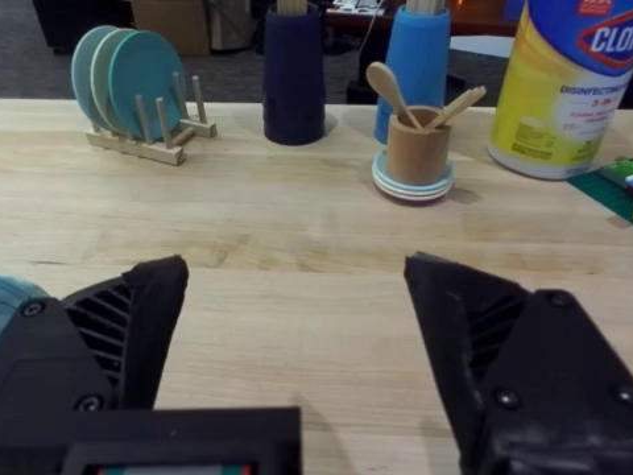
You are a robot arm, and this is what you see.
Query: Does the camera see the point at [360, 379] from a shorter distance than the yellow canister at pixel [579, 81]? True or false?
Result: true
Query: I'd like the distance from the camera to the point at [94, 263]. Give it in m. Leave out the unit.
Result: 0.402
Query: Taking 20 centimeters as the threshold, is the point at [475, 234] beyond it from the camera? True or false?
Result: true
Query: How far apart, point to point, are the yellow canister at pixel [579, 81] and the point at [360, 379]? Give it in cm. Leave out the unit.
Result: 33.3
